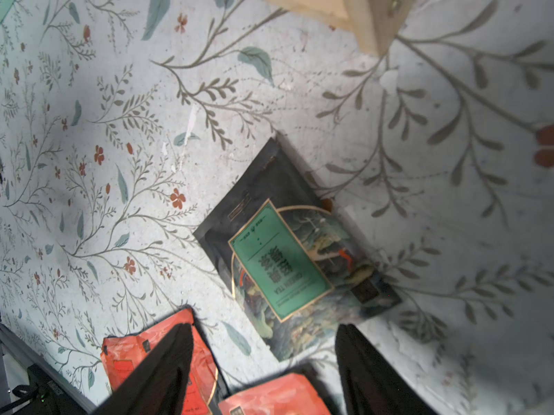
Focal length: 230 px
* **side shift to align with the bag at pixel (302, 280):** 0.017 meters to the right
* **the bag at pixel (302, 280) vertical misalignment, end effector frame:** 0.004 meters up
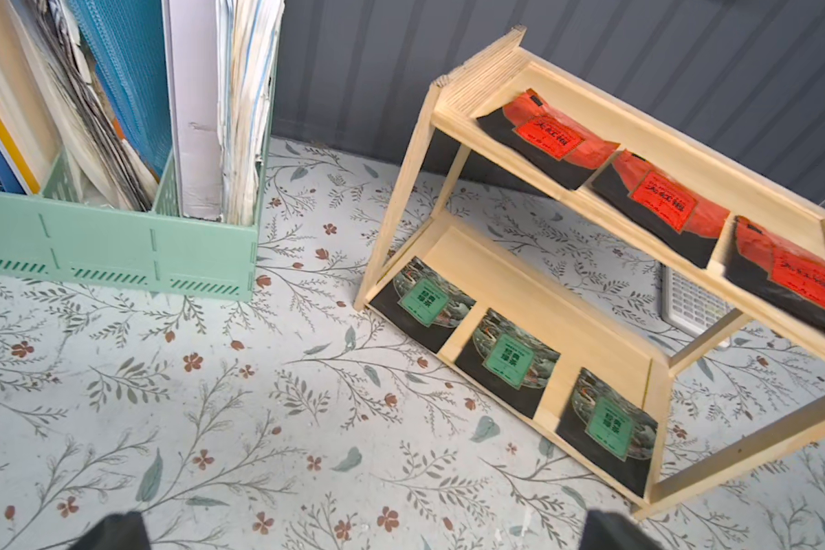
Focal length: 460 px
* **side shift to align with the bag at pixel (773, 269):** 0.258 meters to the right
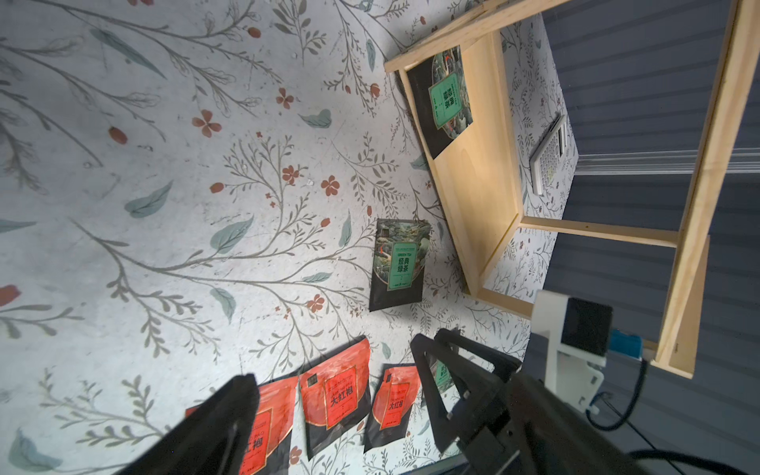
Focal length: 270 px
* **side shift to align with the bag at pixel (336, 383):** 0.041 meters to the left
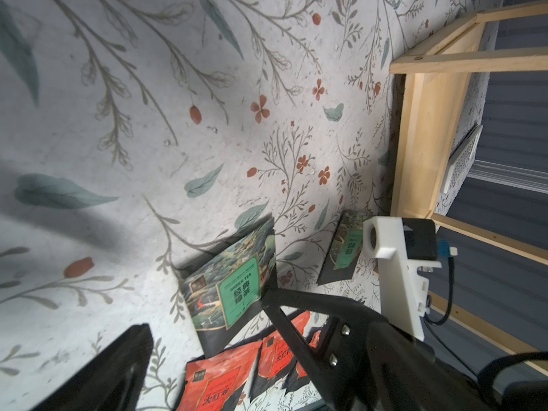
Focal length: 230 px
* **side shift to align with the bag at pixel (217, 375):** 0.032 meters to the left
